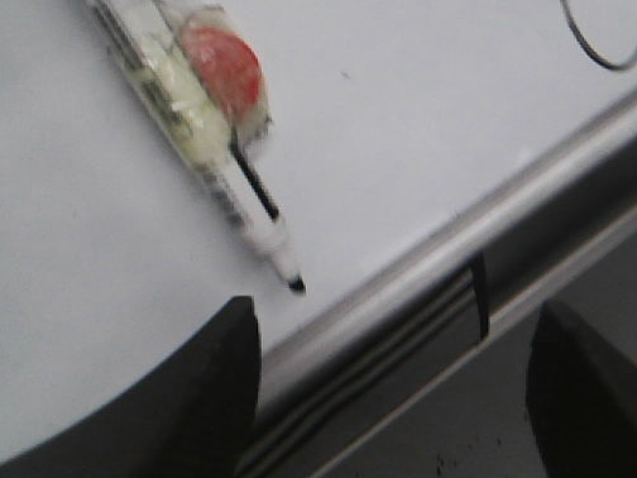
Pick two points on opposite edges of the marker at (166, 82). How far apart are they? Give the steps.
True size ≈ 1.5 cm
Endpoints: (140, 99), (191, 67)
Size in pixels = √((191 - 140)² + (99 - 67)²) = 60 px
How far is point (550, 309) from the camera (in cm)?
11.1
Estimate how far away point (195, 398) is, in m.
0.078
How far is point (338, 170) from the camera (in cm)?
20.9
